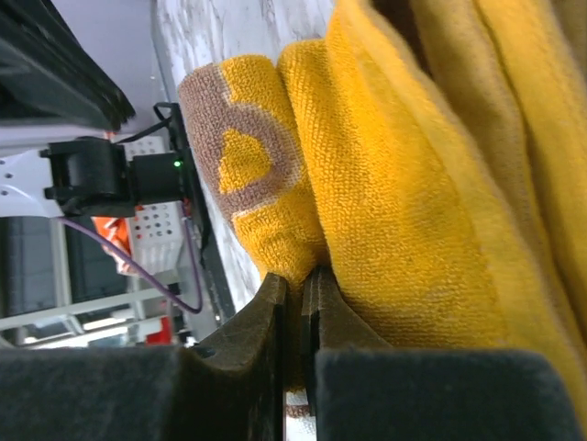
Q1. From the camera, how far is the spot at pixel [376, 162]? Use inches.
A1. 4.3 in.

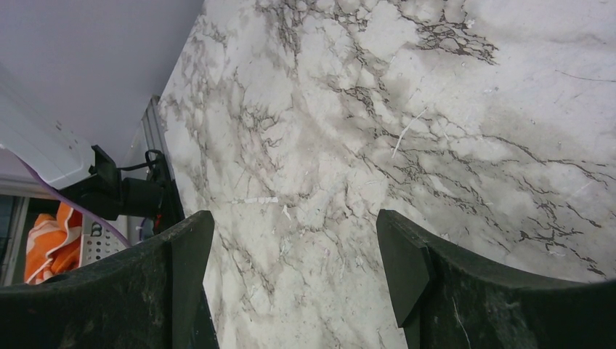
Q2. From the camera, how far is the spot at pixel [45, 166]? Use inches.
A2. 15.5 in.

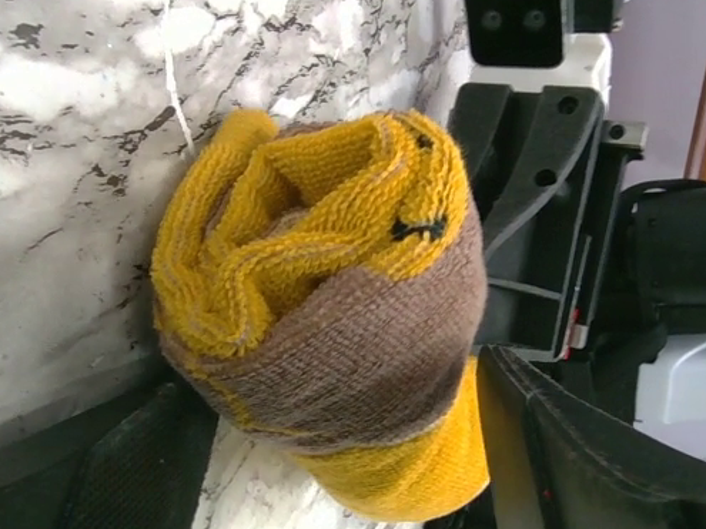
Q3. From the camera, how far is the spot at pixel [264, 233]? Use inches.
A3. 4.8 in.

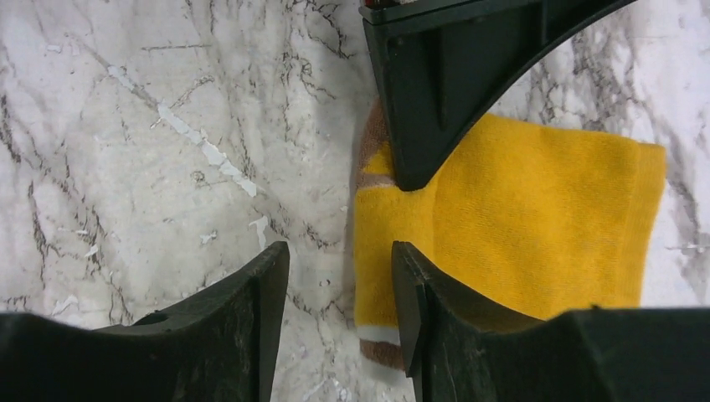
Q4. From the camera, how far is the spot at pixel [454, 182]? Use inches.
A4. 7.6 in.

